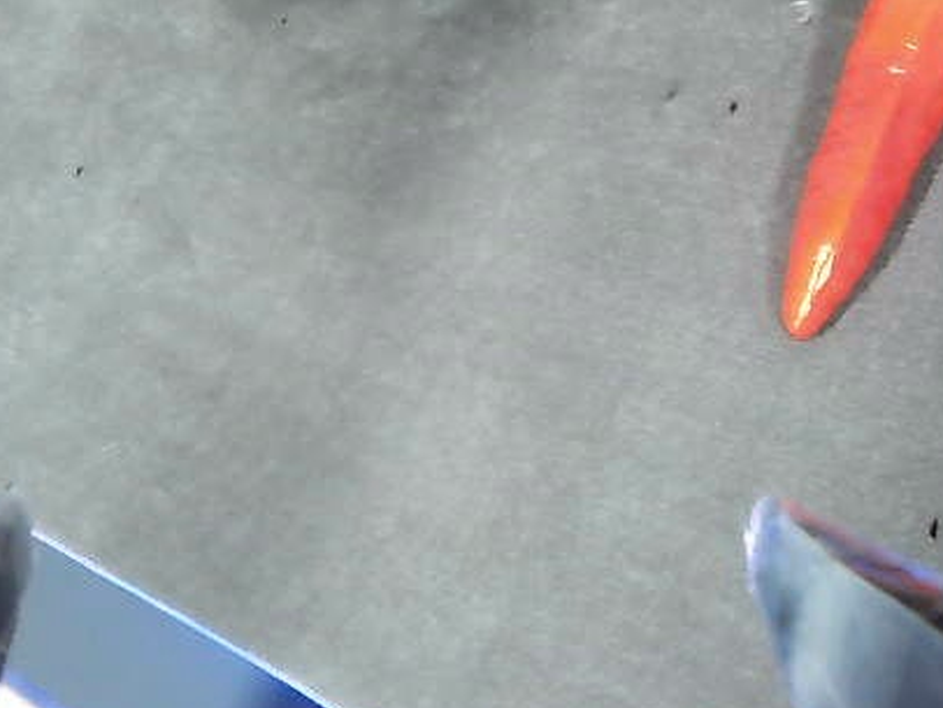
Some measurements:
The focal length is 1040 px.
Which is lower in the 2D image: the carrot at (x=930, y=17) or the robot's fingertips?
The robot's fingertips.
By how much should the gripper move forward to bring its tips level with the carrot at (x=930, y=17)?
23.2 centimeters.
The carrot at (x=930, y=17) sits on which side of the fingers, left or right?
Right.
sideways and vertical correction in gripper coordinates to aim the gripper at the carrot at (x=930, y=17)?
16.9 centimeters right / 4.3 centimeters up.
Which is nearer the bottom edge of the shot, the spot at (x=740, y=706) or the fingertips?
The spot at (x=740, y=706).
